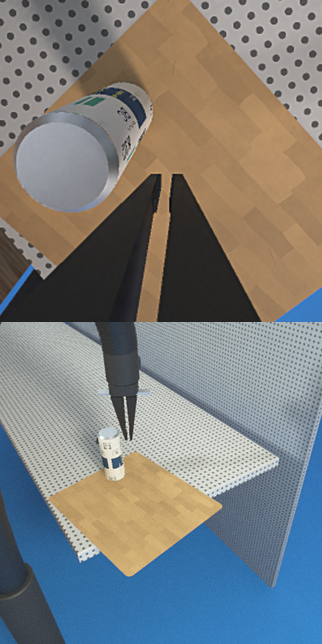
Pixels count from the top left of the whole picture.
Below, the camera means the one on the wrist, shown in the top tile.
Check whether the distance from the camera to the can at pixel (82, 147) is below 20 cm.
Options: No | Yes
Yes
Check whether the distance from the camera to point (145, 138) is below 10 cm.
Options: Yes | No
No
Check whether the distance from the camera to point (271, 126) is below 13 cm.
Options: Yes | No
No
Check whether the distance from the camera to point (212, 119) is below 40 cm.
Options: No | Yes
Yes
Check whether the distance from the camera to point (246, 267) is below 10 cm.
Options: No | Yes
No
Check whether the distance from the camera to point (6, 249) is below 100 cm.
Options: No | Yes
Yes
